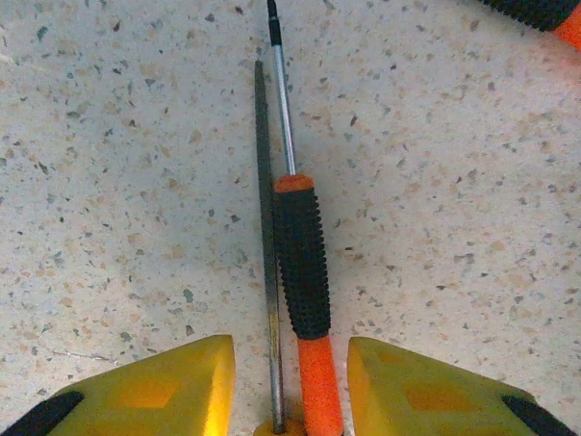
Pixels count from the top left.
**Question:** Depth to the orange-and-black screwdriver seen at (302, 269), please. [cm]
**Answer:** 11 cm

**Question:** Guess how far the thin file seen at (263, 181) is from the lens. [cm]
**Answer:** 11 cm

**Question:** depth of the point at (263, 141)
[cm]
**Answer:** 11 cm

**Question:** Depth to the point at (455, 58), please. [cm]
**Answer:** 10 cm

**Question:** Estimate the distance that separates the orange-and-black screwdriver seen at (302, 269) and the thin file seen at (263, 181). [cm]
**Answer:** 3 cm

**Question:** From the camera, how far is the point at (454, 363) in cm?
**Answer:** 12 cm

